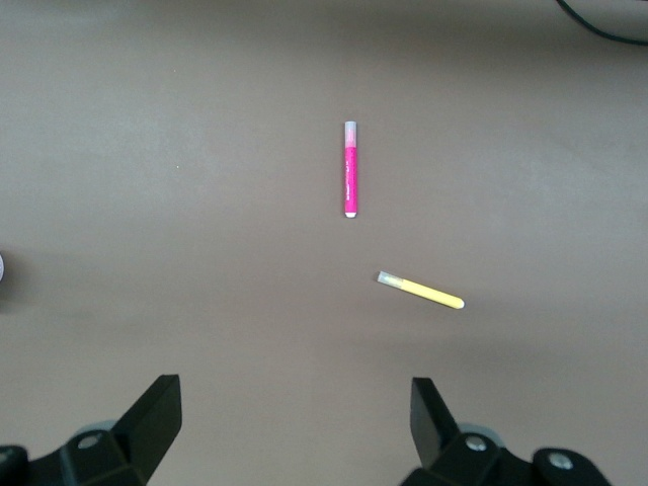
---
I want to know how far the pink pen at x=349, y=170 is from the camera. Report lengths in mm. Its depth is about 551 millimeters.
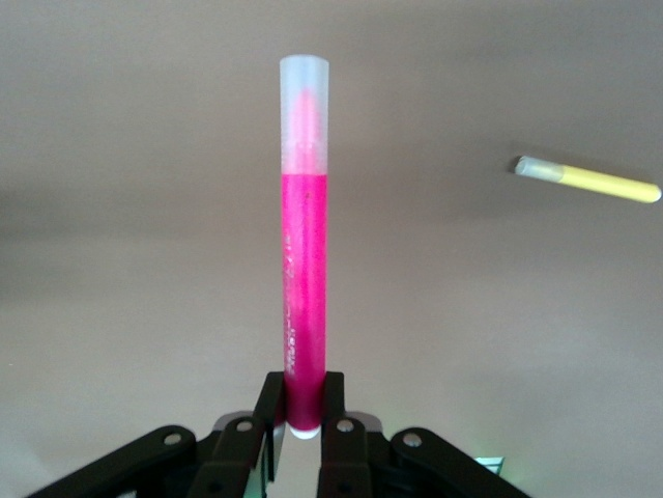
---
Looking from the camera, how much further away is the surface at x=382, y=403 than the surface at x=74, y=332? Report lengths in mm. Depth difference is 82 millimeters.
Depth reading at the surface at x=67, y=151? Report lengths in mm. I'd estimate 320 millimeters.
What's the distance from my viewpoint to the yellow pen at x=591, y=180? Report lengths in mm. Roughly 332 millimeters from the viewpoint.
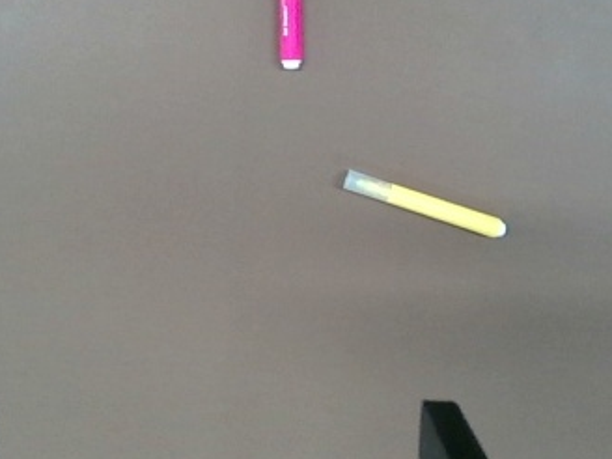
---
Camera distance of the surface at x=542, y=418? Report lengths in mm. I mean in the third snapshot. 621 millimeters, roughly.
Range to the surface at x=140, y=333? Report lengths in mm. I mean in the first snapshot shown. It's about 571 millimeters away.
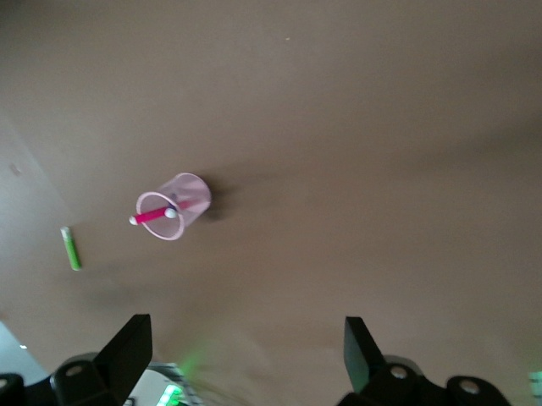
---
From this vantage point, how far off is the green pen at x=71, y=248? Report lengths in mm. It's 842 millimeters away.
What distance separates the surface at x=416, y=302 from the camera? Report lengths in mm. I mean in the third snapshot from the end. Estimated at 419 millimeters.
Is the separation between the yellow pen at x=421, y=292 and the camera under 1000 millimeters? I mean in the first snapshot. Yes
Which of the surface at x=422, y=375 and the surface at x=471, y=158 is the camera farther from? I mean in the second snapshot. Looks like the surface at x=422, y=375.
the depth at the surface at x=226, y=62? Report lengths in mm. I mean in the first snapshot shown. Approximately 540 millimeters.
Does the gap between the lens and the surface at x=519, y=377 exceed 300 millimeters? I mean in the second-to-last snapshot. Yes
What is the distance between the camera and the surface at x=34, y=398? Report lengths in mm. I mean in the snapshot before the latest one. 582 millimeters.
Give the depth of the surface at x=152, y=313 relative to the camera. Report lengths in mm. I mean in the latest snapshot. It's 858 millimeters away.
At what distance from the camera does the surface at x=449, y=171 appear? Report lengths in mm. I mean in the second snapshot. Close to 336 millimeters.
